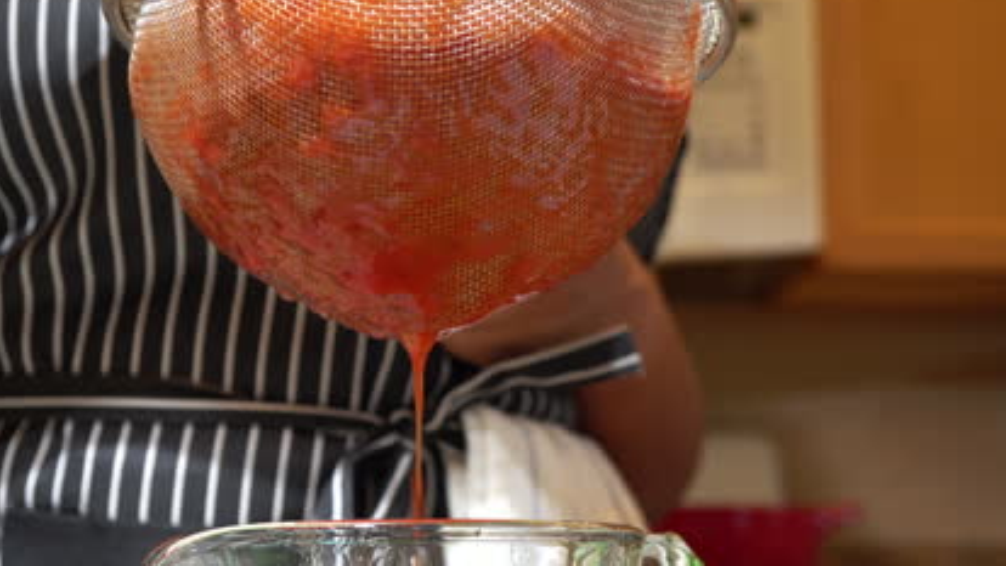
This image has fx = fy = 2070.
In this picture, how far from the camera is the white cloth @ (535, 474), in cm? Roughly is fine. 82 cm
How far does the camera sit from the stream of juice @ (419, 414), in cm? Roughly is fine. 72 cm
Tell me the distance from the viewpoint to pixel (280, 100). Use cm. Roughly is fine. 68 cm
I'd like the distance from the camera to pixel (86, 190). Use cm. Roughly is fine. 82 cm
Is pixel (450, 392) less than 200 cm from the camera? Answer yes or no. Yes
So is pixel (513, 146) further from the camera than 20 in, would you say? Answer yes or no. Yes
